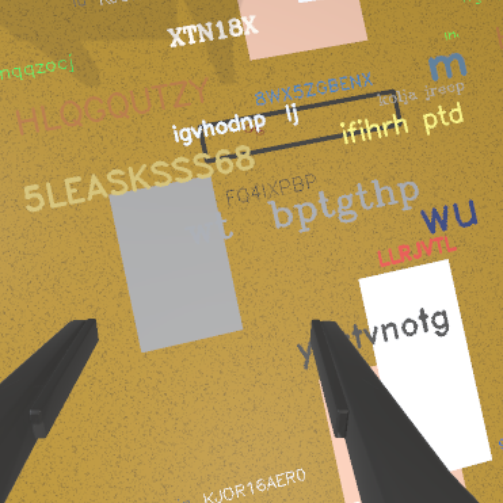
Operator: tool tip to the surface at column 446, row 340, in tool frame
No need to be exact.
Robot: right: 14 centimeters; down: 9 centimeters; forward: 13 centimeters
